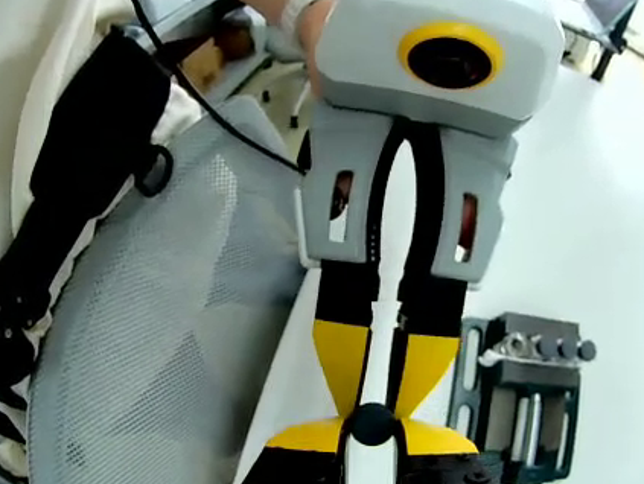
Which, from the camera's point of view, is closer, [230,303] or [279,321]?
[230,303]

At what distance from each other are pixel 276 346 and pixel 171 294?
0.437 feet

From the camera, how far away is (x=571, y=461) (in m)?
0.18

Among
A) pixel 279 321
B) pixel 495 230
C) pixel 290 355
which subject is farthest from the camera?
pixel 279 321

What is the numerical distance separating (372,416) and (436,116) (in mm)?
114

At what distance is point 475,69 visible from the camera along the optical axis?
2.77 inches

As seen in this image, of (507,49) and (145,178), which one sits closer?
(507,49)

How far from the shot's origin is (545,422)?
192mm

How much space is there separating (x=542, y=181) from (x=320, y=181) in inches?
14.45

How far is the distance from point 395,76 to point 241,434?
1.040 ft

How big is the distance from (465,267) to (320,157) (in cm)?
6.8

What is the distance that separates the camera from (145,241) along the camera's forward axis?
21.9 cm

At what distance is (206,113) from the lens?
0.770ft

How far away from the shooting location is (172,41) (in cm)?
137.4

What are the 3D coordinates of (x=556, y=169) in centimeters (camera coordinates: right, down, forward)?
(31.7, -10.8, 35.2)

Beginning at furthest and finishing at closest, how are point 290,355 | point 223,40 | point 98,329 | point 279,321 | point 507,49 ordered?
point 223,40
point 279,321
point 290,355
point 98,329
point 507,49

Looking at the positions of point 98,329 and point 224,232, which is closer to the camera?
point 98,329

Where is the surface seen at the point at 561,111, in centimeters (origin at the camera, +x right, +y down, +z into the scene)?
(40.3, -23.9, 41.5)

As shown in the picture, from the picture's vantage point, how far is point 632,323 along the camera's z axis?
235 millimetres

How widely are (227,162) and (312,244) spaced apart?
0.595 ft

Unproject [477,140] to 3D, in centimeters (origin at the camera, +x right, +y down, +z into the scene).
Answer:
(5.9, -4.1, 11.2)

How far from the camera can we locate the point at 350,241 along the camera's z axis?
0.12m

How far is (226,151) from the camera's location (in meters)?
0.26
